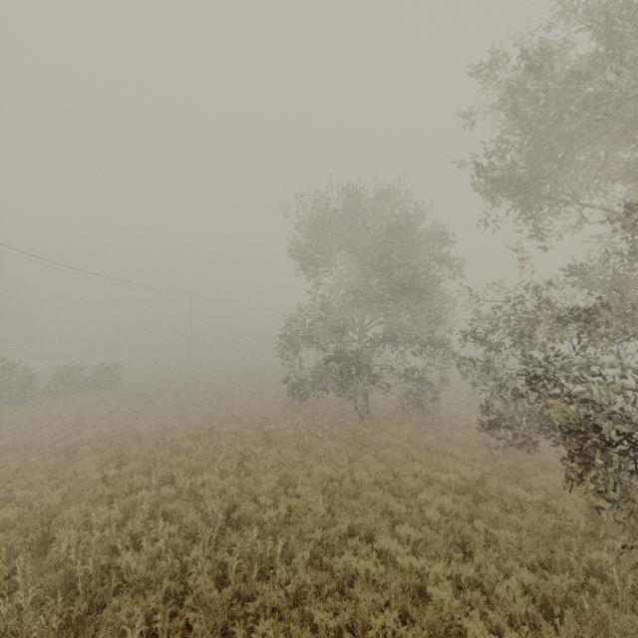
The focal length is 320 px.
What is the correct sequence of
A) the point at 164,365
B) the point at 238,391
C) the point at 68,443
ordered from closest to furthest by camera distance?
the point at 68,443 → the point at 238,391 → the point at 164,365

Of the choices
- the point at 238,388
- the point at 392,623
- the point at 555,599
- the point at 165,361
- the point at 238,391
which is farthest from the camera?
the point at 165,361

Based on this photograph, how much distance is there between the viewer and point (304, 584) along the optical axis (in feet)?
20.8

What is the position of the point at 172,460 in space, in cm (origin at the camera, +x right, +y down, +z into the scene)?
(-542, 524, 1184)

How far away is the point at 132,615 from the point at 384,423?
14.3 m

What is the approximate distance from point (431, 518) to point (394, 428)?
7730 mm

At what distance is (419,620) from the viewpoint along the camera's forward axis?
539cm

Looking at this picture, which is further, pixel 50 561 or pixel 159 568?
pixel 50 561

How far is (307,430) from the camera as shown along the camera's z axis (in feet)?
50.5

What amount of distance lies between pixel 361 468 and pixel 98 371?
2682cm

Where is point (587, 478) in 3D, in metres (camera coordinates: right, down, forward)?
(4.74, 2.83, 5.63)

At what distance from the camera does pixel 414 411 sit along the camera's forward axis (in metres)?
19.4

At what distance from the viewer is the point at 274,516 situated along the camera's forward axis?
794 cm

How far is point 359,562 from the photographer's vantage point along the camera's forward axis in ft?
22.4

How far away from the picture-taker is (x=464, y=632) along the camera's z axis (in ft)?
16.4

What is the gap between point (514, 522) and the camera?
8.01m

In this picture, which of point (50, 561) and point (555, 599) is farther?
point (50, 561)

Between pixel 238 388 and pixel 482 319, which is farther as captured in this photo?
pixel 238 388

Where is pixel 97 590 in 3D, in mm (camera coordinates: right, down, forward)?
(-4460, 5462, 6414)

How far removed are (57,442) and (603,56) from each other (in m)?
23.9

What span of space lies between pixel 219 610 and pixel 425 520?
17.1 ft

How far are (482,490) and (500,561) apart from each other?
3.20 metres

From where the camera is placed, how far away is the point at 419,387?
695 inches
